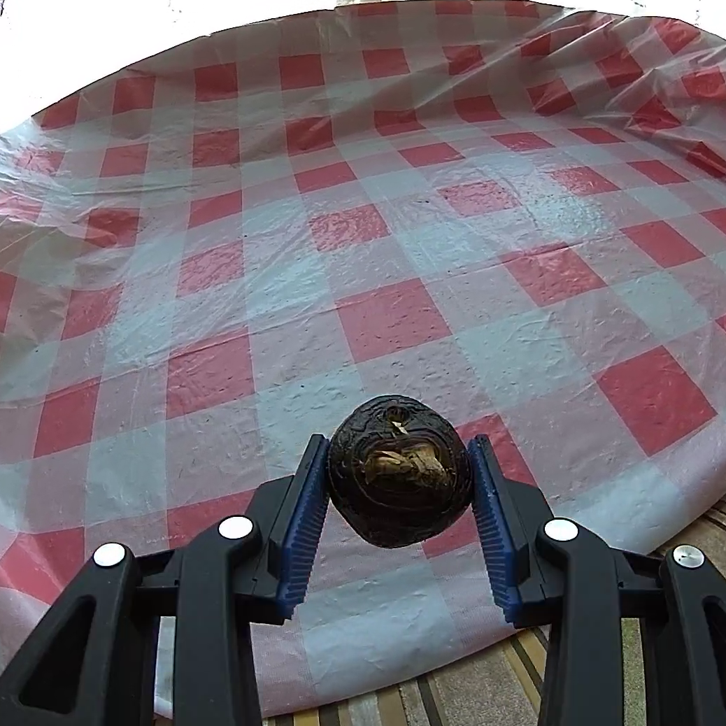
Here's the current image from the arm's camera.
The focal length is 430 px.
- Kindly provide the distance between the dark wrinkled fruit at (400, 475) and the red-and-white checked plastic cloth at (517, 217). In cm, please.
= 27.1
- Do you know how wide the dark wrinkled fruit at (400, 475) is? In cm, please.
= 3.8
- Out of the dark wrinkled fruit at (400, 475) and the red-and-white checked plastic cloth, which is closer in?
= dark wrinkled fruit
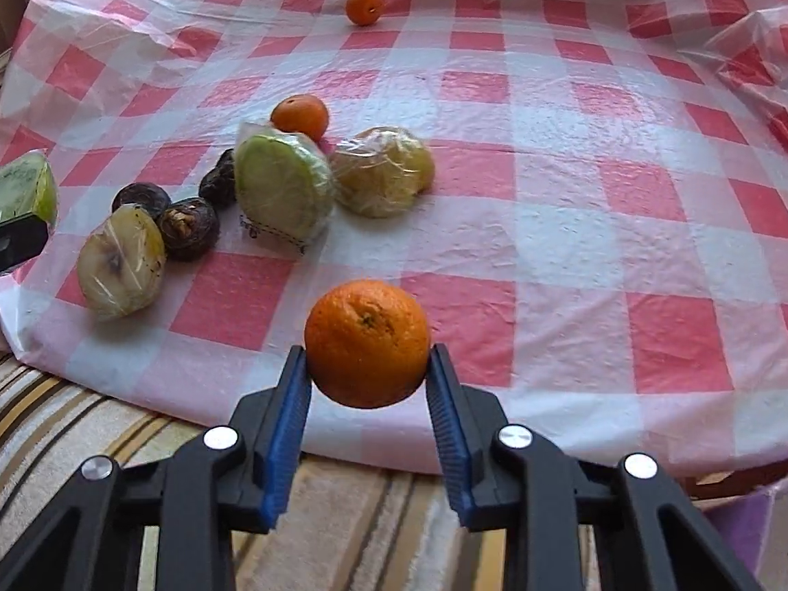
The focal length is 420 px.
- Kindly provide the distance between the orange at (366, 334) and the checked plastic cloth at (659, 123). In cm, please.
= 30.9
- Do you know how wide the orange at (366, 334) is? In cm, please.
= 3.4
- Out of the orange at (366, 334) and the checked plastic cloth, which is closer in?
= orange
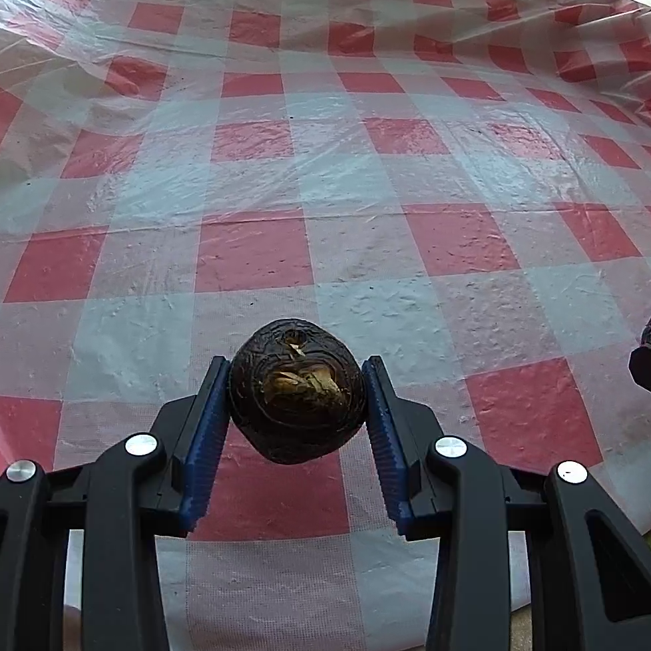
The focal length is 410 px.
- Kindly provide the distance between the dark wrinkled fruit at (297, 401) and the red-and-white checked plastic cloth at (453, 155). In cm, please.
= 23.5
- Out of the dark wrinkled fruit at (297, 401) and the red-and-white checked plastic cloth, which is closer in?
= dark wrinkled fruit
